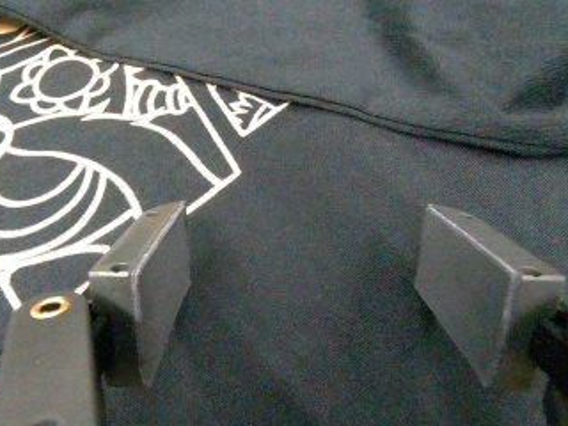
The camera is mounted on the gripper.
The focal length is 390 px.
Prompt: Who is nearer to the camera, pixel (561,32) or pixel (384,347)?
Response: Pixel (384,347)

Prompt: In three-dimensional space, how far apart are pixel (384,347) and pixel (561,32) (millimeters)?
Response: Roughly 115mm

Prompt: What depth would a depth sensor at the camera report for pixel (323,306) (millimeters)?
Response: Roughly 102mm

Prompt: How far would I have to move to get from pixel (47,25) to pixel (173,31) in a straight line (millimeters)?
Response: Roughly 49mm

